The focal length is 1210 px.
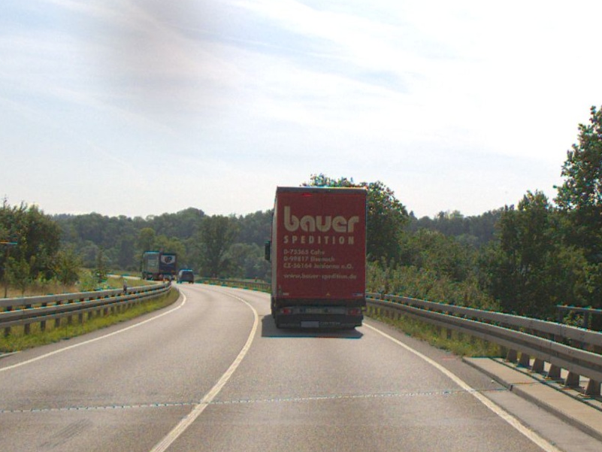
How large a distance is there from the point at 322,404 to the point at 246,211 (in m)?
18.6

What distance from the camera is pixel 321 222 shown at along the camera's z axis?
110 ft

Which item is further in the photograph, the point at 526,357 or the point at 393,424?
the point at 526,357

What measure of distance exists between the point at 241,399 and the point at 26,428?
11.8 ft

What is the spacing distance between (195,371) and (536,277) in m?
59.1

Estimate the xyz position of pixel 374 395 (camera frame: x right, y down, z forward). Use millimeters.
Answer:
(992, 2171, 16286)

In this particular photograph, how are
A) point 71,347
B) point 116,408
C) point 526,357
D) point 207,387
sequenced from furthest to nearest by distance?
point 71,347 > point 526,357 > point 207,387 > point 116,408

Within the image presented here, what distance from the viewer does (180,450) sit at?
1091 centimetres

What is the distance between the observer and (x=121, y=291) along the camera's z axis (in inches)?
1825

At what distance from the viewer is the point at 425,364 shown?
21830 mm

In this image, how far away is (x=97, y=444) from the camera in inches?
447

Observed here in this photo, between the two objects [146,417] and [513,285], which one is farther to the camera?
[513,285]

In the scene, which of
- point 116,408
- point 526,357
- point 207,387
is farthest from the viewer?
point 526,357

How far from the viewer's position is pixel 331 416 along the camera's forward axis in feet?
45.4

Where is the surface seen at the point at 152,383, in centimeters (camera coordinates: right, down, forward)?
(-212, 217, 1753)

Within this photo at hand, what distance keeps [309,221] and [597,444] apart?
22.3 meters

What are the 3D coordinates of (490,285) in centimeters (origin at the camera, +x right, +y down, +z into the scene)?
(1211, 362, 7693)

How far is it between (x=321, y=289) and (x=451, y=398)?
17718 millimetres

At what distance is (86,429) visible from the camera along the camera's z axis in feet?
41.0

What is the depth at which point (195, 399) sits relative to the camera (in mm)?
15490

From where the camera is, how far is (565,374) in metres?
18.9

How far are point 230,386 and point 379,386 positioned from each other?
7.16 feet

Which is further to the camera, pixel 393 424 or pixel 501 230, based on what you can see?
pixel 501 230
